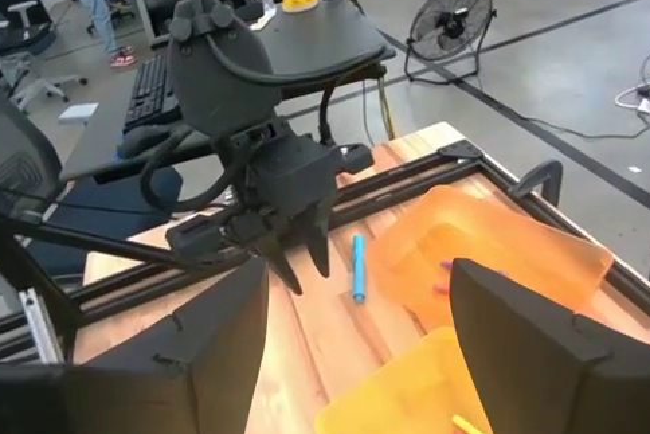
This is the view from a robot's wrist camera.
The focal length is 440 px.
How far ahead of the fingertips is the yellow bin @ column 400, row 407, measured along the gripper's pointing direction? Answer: 28.5cm
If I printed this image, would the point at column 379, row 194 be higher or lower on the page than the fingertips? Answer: higher
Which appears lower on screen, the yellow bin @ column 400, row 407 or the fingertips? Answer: the yellow bin @ column 400, row 407
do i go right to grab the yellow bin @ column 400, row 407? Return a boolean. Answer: true
